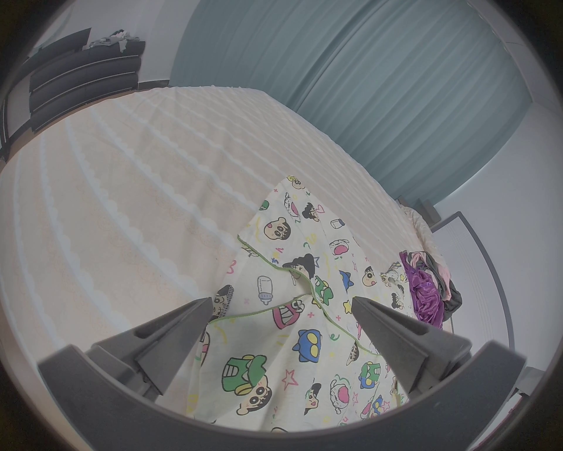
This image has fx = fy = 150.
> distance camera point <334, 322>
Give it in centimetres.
19.8 centimetres
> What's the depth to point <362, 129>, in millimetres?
1038 millimetres
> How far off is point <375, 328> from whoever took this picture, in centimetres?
6.1 centimetres
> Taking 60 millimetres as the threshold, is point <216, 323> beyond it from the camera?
Yes
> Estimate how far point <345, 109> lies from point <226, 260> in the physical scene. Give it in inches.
54.9 inches
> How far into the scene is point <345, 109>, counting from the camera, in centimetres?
98.6 centimetres
